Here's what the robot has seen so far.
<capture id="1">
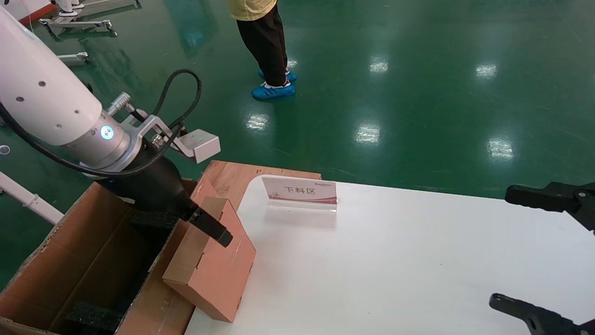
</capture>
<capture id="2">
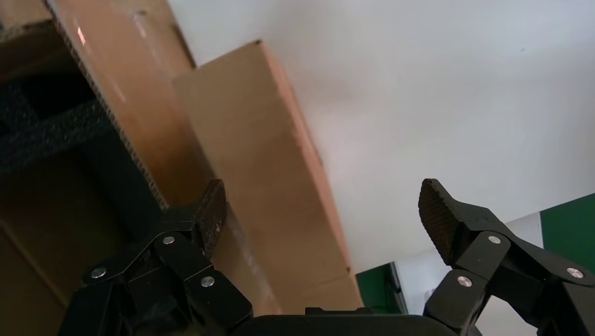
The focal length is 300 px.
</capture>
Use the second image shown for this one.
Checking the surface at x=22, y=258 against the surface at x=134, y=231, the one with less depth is the surface at x=22, y=258.
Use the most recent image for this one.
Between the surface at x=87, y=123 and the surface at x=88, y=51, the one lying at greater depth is the surface at x=87, y=123.
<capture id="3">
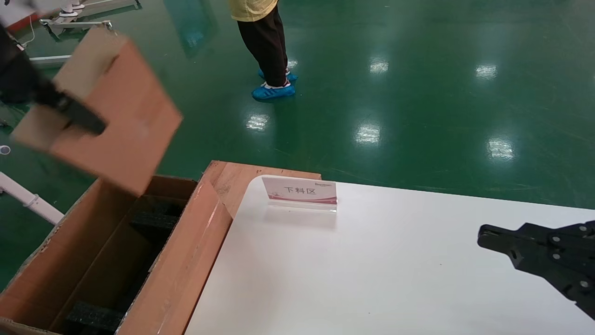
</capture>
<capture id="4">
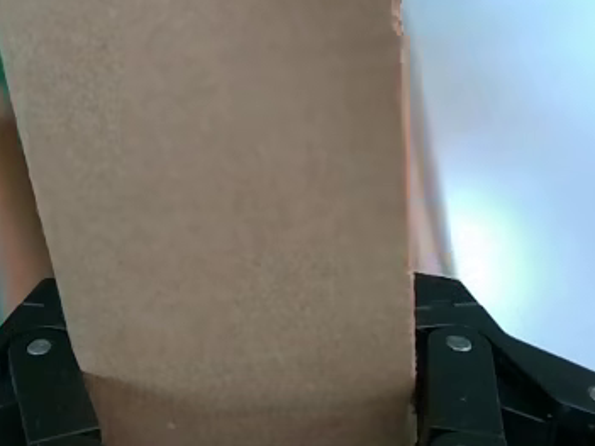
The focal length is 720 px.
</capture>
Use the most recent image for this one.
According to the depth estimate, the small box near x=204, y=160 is 10.4 centimeters from the camera.
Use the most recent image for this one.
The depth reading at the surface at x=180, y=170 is 10.4 centimeters.
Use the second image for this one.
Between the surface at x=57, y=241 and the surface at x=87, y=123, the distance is 17.5 centimeters.
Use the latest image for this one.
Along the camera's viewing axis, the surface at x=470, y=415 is 10.9 centimeters out.
